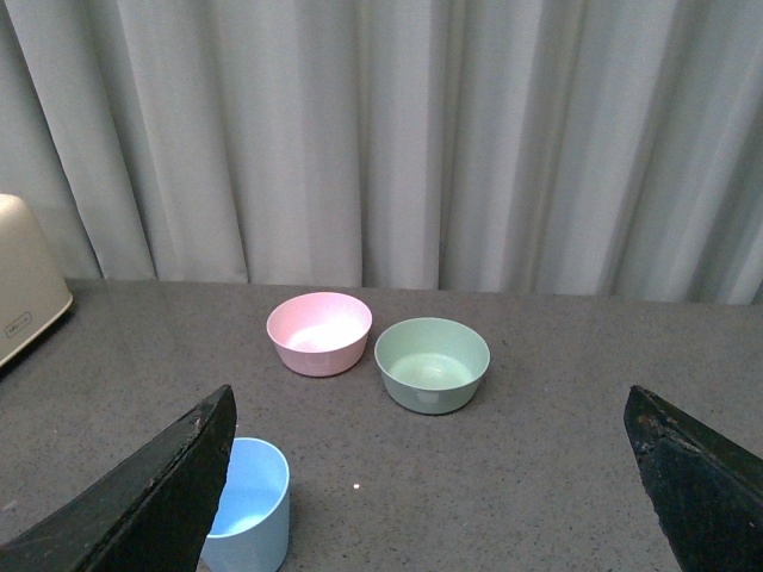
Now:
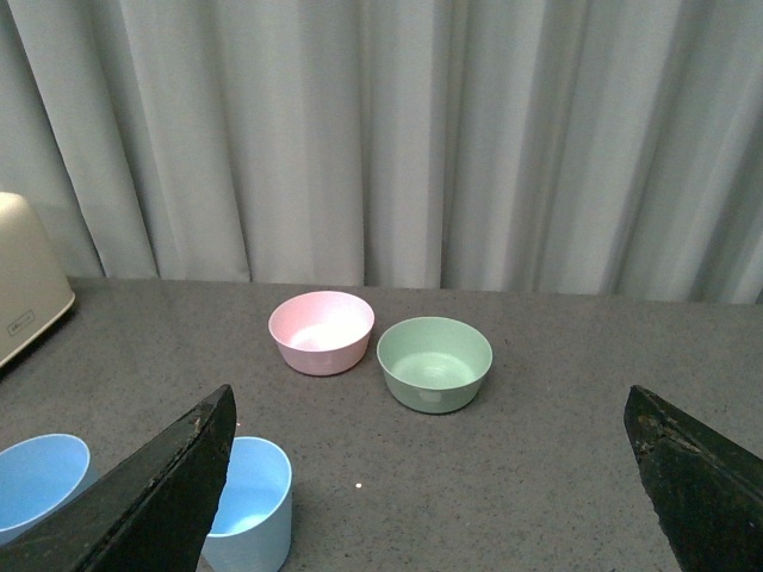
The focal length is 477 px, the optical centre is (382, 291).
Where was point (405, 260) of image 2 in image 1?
[403, 261]
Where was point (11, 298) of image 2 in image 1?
[8, 300]
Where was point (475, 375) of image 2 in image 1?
[472, 376]
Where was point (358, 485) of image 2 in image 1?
[355, 486]
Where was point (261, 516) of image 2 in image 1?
[259, 517]
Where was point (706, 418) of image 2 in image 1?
[702, 418]
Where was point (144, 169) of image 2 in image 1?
[142, 171]
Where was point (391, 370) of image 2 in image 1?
[389, 370]
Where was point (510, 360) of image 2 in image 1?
[508, 361]
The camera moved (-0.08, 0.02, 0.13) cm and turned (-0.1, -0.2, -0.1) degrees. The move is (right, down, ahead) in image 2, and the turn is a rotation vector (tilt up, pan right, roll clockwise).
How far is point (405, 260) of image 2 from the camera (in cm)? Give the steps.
In image 1: (403, 261)
Lens distortion: small
Corrected for the turn = (403, 261) rotated by (0.1, 0.2, 0.1) degrees = (405, 260)
Disparity in x = 405 − 405 = 0 px, too small to triangulate
Depth by eye ≈ 70.0 cm
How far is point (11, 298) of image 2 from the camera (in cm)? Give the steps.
In image 1: (8, 300)
Lens distortion: small
Corrected for the turn = (8, 300) rotated by (0.1, 0.2, 0.1) degrees = (11, 298)
Disparity in x = 11 − 11 = 0 px, too small to triangulate
Depth by eye ≈ 53.5 cm
